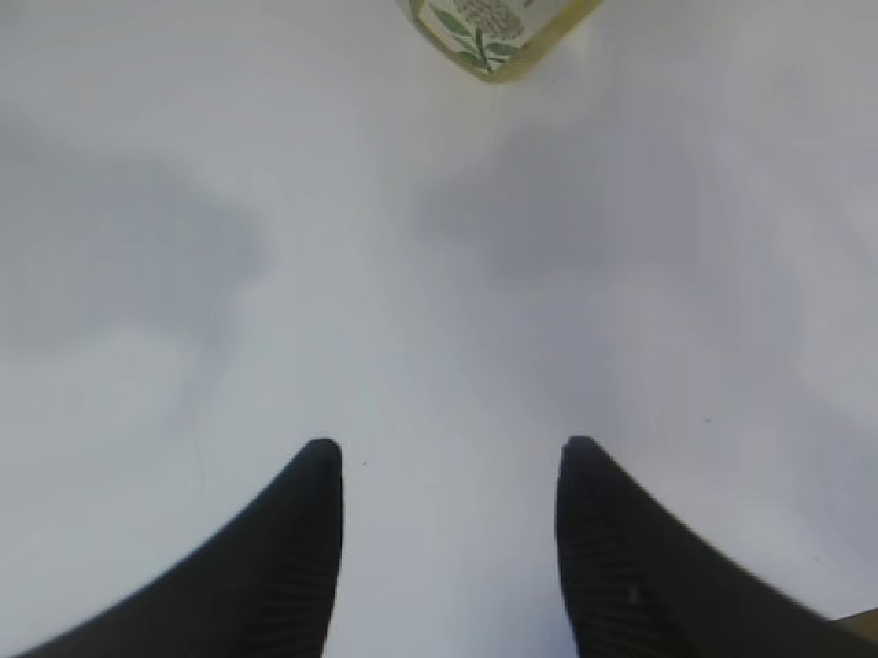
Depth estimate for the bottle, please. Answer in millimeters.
Approx. 223 millimeters

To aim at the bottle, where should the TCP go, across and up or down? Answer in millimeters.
Right: 15 millimeters, up: 75 millimeters

